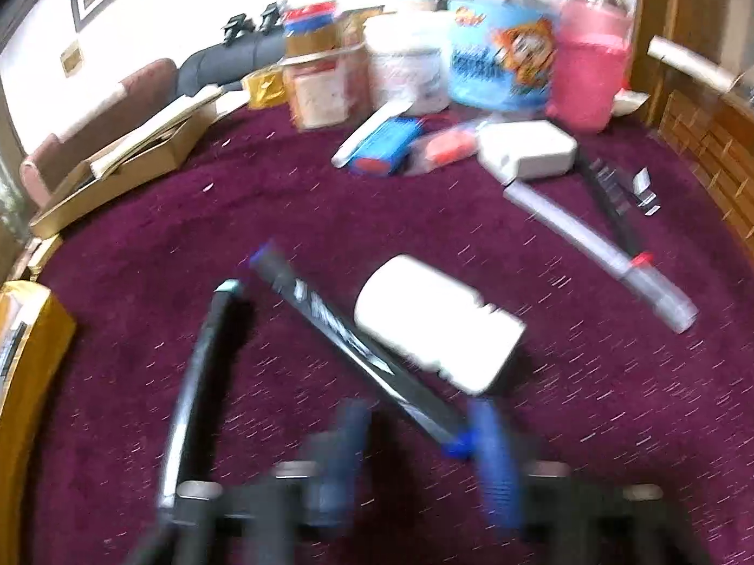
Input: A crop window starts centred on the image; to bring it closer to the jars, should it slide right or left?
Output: right
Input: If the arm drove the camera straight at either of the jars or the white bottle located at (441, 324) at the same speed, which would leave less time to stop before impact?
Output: the white bottle
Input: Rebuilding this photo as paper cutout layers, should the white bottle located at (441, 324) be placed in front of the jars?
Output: yes
